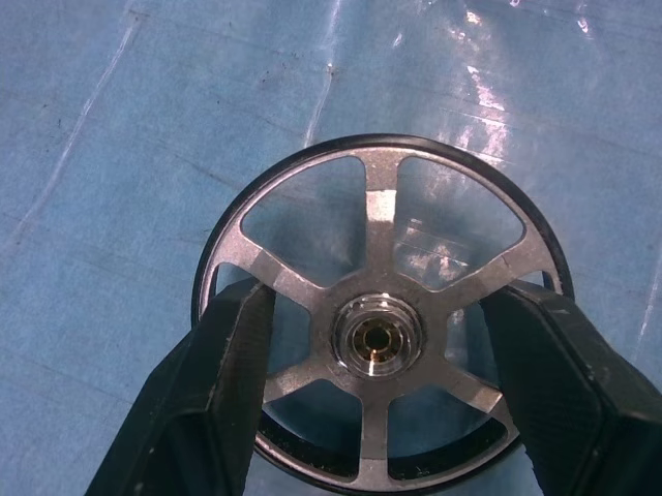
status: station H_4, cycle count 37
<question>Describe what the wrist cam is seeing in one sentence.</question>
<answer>A silver six-spoked wheel-like part with a black rim sits between two black gripper fingers, above a blue, creased surface with shiny glare.</answer>
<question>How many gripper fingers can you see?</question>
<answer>Two gripper fingers are visible.</answer>
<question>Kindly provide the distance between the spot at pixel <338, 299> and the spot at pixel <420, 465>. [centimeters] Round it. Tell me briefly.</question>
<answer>They're about 5 cm apart.</answer>
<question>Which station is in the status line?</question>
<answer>H_4</answer>
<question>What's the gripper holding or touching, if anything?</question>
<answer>A silver spoked wheel-like part</answer>
